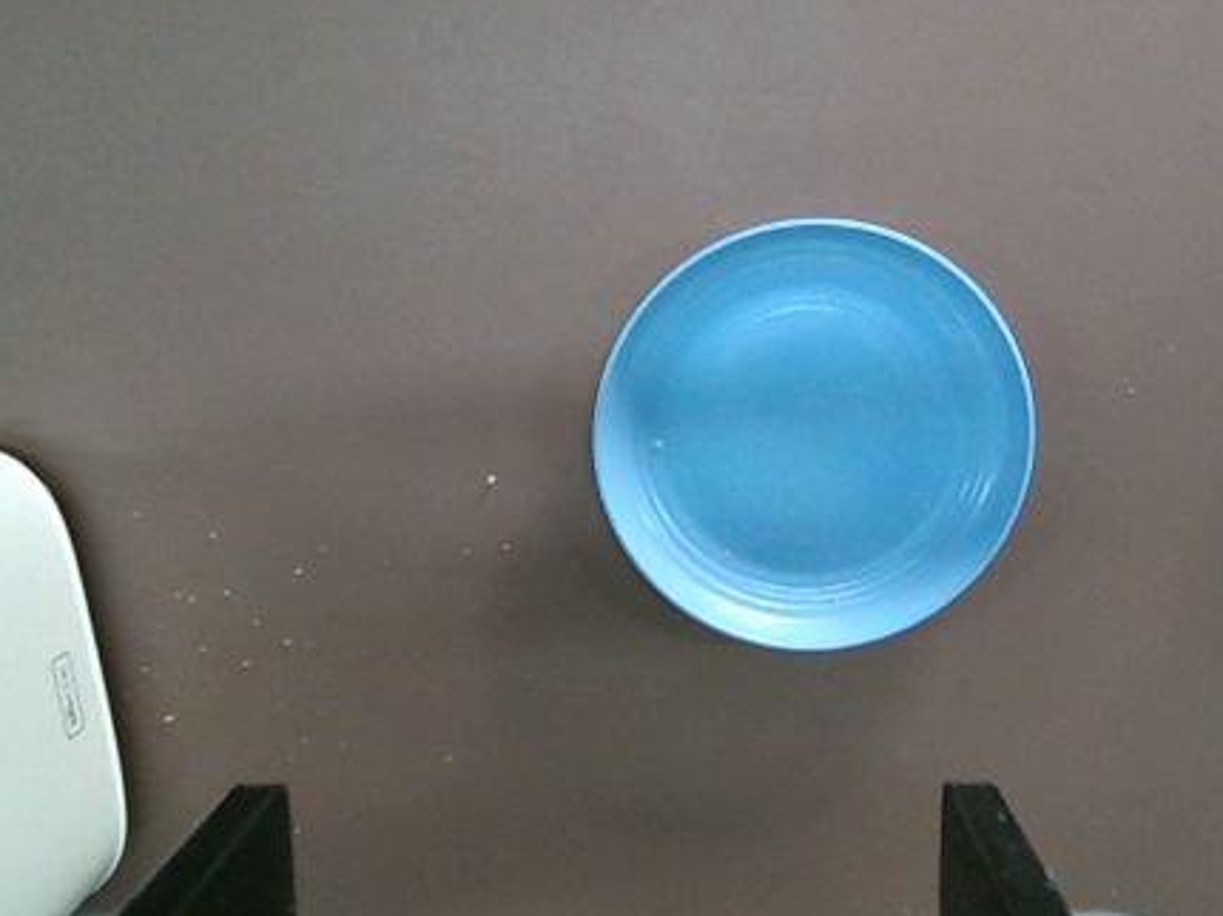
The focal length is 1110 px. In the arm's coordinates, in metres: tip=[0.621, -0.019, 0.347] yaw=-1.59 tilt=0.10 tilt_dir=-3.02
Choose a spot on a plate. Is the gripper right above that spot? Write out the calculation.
Plate: pixel (814, 422)
Where the gripper would land: (655, 385)
Gap right in the picture ≈ 0.073 m
Gap up in the picture ≈ -0.020 m
Picture right, in the arm's axes = (cos(yaw), sin(yaw)) = (cos(-1.59), sin(-1.59)) = (-0.019, -1.000)
Picture up, in the arm's axes = (-sin(yaw), cos(yaw)) = (1.000, -0.019)
Move = gap right × picture right + gap up × picture up = 0.073 × (-0.019, -1.000) + (-0.020) × (1.000, -0.019) = (-0.021, -0.073) m
Target = tip + move = (0.621, -0.019) + (-0.021, -0.073) = (0.600, -0.092) m
Distance to move = √((-0.021)² + (-0.073)²) = 0.076 m
Lined up (within 0.02 m)? 0.076 ≥ 0.02, so no
